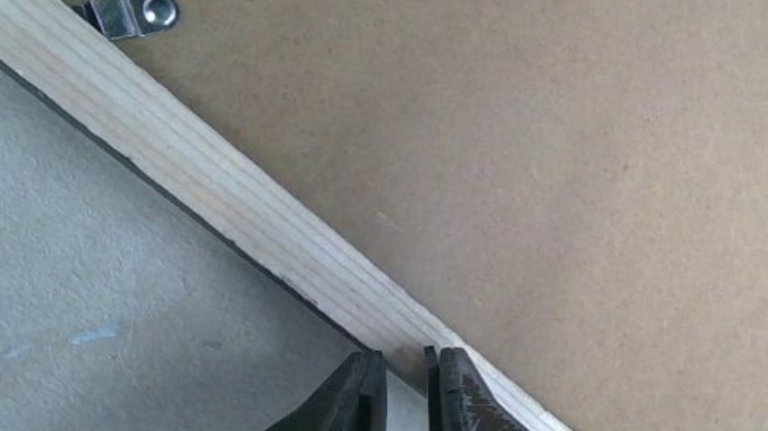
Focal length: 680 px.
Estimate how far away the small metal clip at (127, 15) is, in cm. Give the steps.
Physical size ≈ 1.6 cm
Edges: (88, 21), (178, 8)
Apparent size = √((178 − 88)² + (21 − 8)²) = 91 px
Depth = focal length × physical size ÷ apparent size = 680 × 1.6 ÷ 91 = 12.0 cm
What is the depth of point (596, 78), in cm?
17.9
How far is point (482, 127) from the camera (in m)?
0.165
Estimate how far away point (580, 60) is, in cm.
17.6
